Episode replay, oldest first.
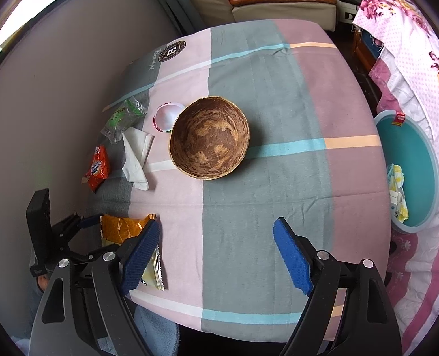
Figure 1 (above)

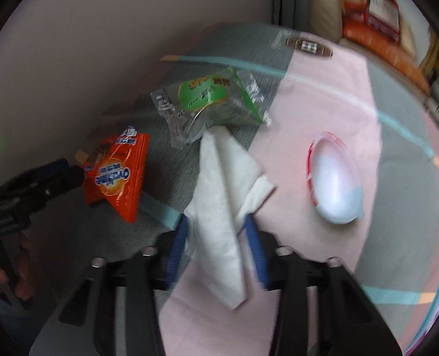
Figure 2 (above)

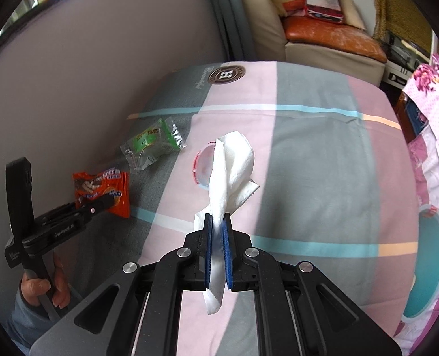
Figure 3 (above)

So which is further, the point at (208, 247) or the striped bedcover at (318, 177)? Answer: The striped bedcover at (318, 177)
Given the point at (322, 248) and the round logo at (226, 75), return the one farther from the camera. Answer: The round logo at (226, 75)
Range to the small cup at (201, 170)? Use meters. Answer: 0.220 m
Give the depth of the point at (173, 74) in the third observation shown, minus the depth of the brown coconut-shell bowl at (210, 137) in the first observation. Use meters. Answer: 0.172 m
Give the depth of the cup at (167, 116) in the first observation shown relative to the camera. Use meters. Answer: 0.271 m
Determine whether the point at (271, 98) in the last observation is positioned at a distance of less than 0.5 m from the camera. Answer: Yes
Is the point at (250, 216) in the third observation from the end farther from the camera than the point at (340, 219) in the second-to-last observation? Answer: Yes
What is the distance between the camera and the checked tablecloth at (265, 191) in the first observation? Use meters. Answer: 0.195 m
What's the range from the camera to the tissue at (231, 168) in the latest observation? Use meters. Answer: 0.143 m
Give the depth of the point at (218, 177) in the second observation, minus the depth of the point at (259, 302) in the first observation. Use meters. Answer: -0.030 m
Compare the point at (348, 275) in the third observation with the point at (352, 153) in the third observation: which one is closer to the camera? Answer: The point at (348, 275) in the third observation
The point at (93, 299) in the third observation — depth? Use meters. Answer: 0.040 m
